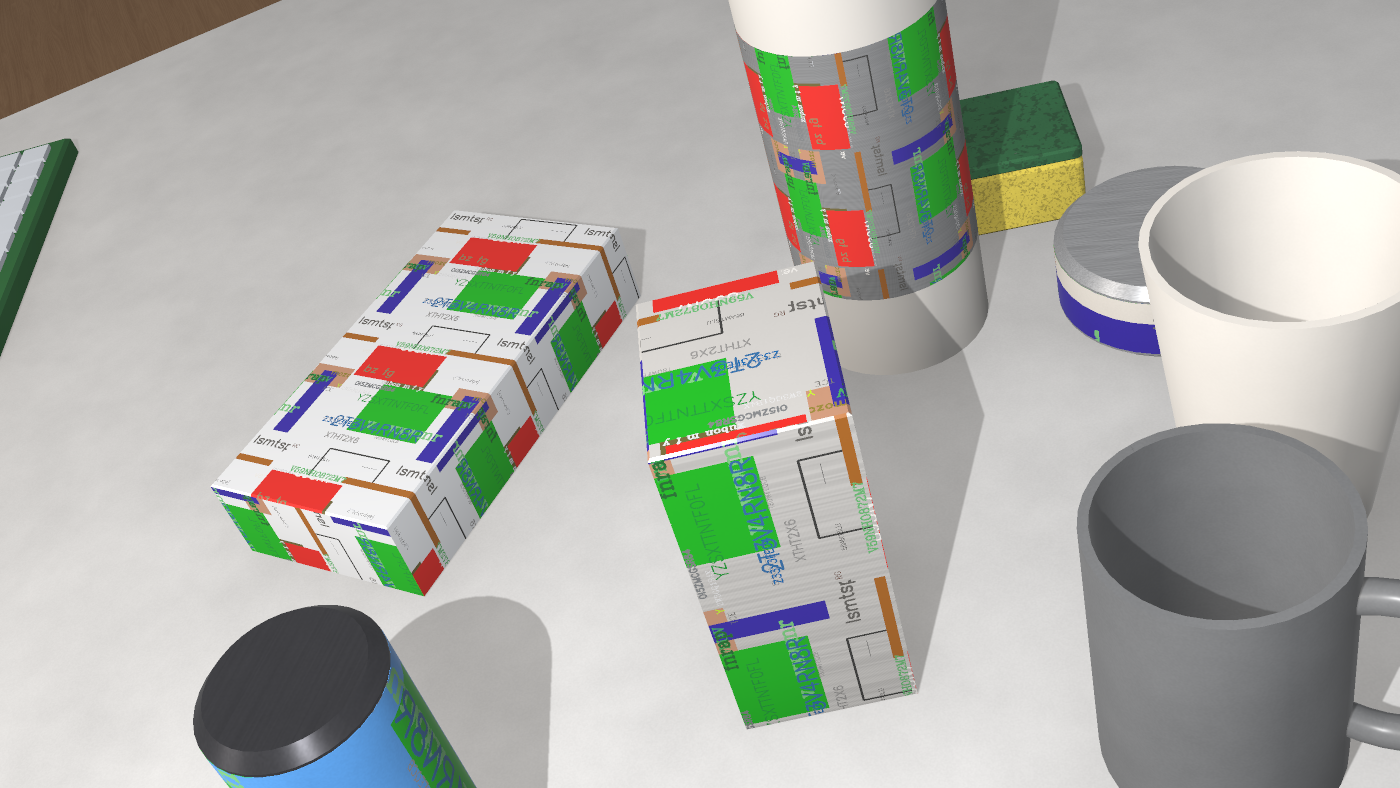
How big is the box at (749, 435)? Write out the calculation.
True size ~ 14.6 cm
Endpoints: (714, 285), (814, 714)
Size in pixels = sqrt((814 - 714)**2 + (714 - 285)**2) = 441 px
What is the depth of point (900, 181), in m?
0.550
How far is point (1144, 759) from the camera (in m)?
0.426
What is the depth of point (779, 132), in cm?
55.0
